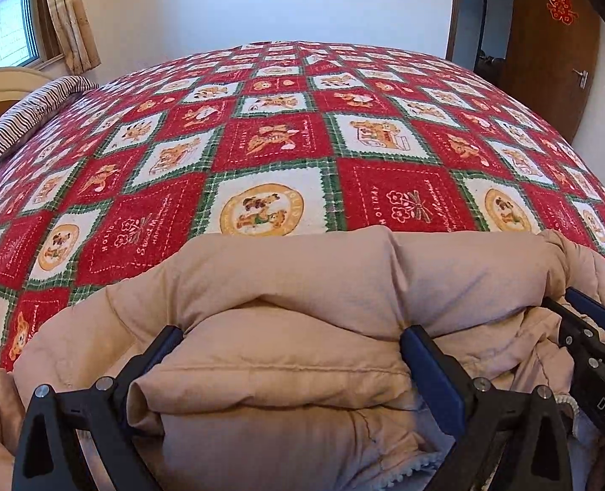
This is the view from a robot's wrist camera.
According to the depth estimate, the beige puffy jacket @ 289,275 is 101 mm from the camera.
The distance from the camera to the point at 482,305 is 97 mm.
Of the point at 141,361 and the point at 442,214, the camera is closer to the point at 141,361.
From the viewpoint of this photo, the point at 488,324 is 98 mm away.
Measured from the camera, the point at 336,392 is 77 mm away.
